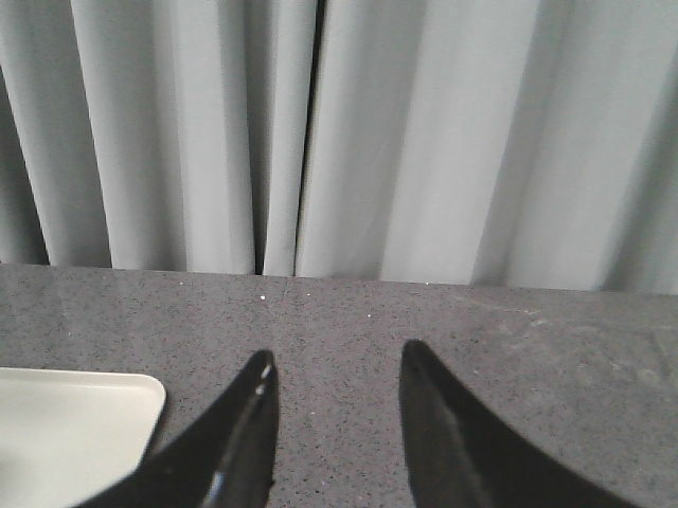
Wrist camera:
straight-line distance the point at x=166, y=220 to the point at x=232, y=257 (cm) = 10.1
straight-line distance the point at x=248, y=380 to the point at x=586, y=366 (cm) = 55.2
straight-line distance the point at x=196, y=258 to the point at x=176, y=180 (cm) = 10.9
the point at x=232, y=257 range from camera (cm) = 67.5
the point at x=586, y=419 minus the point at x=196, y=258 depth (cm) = -20.3
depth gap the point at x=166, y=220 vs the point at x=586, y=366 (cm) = 12.9
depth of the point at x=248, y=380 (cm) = 9.5
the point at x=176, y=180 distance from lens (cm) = 65.3
